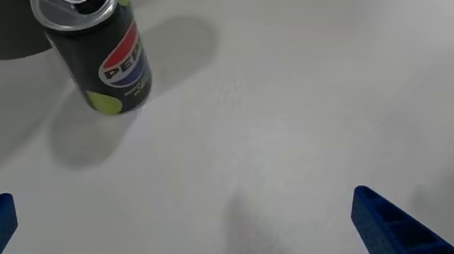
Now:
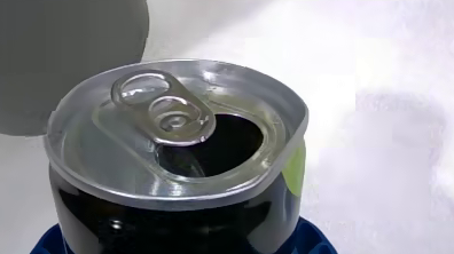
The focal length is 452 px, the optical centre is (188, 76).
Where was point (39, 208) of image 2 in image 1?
out of view
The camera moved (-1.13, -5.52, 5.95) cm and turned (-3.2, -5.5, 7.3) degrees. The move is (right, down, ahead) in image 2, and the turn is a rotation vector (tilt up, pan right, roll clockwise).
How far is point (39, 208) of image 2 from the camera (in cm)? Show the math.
Same point in image 1: out of view, so can't triangulate
Estimated depth ≈ 27.7 cm
